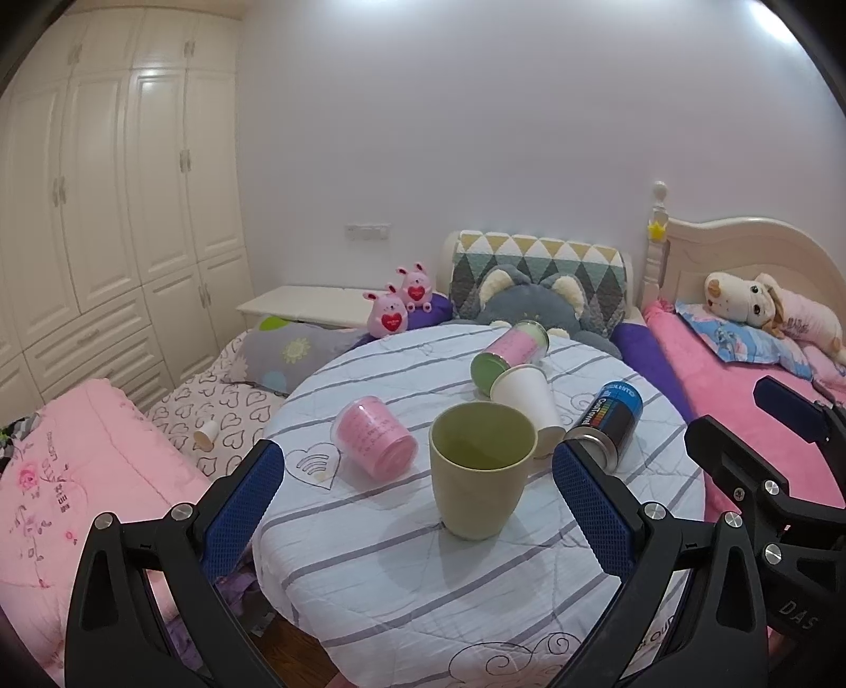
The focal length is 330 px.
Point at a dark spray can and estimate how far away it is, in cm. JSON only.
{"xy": [608, 424], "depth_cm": 26.5}
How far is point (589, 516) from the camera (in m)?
0.075
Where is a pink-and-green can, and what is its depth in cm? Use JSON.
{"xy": [511, 355], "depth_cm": 39.6}
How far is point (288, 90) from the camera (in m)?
1.229
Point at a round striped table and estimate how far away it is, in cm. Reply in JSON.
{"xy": [434, 598], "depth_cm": 18.6}
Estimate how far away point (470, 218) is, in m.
1.250
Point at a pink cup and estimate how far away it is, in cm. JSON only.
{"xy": [376, 437], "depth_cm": 28.5}
